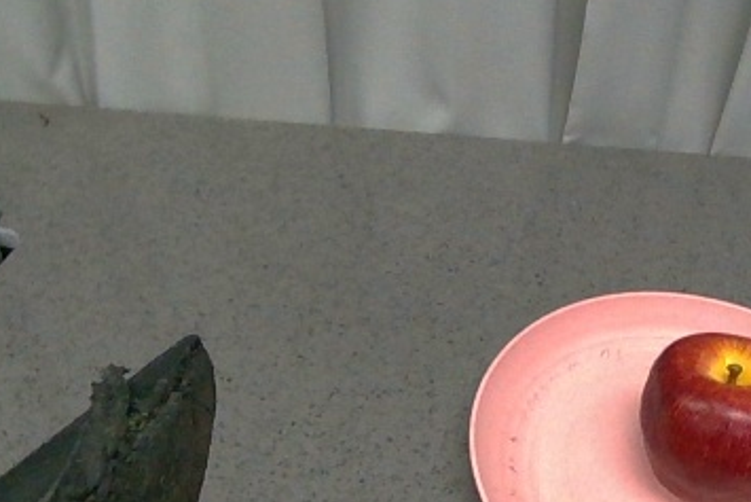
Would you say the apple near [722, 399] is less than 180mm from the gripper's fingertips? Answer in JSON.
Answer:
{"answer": false}
